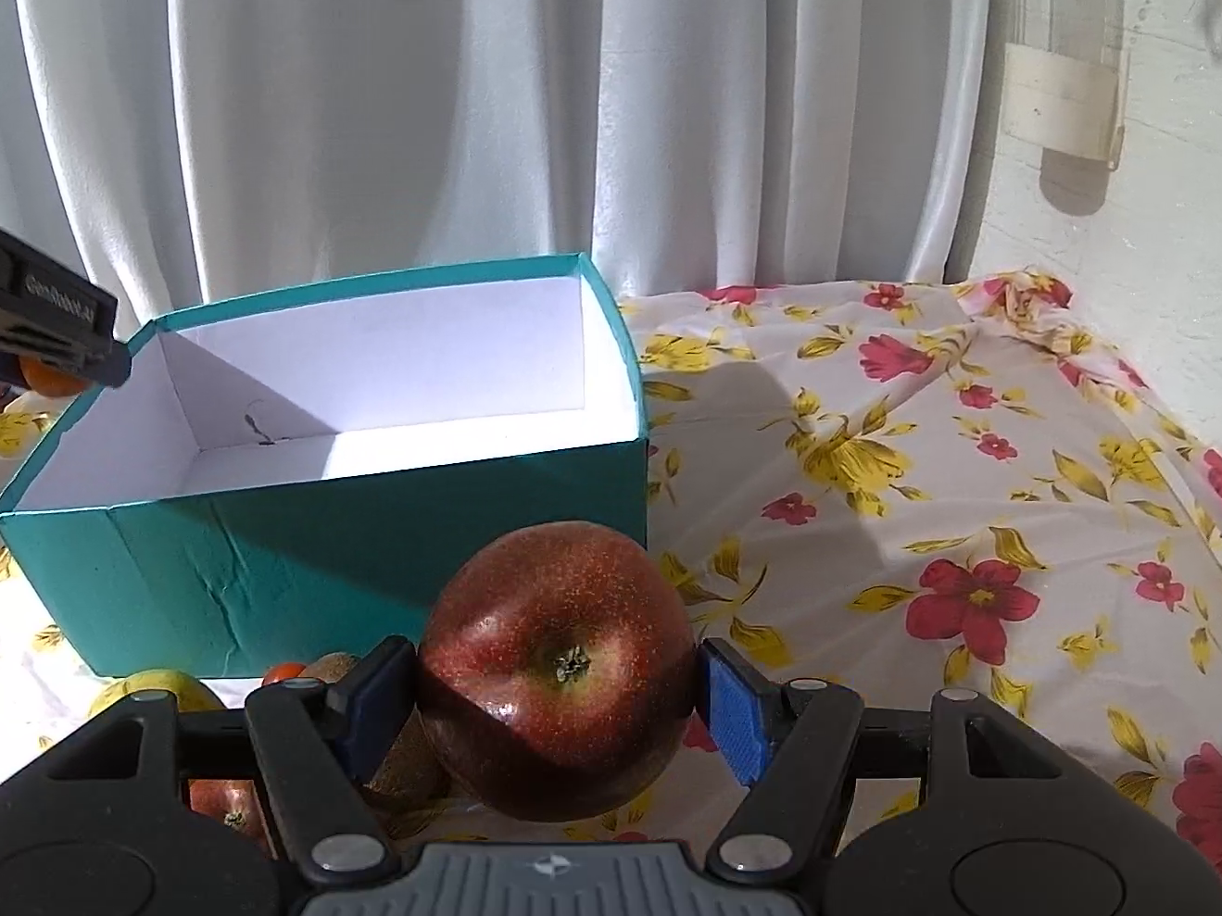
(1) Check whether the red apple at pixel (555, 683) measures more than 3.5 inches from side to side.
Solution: No
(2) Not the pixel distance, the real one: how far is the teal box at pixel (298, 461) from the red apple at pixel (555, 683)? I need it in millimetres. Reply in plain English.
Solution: The distance separating the teal box at pixel (298, 461) and the red apple at pixel (555, 683) is roughly 362 millimetres.
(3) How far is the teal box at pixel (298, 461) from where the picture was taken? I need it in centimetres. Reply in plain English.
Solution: In camera coordinates, the teal box at pixel (298, 461) has a depth of 43.2 centimetres.
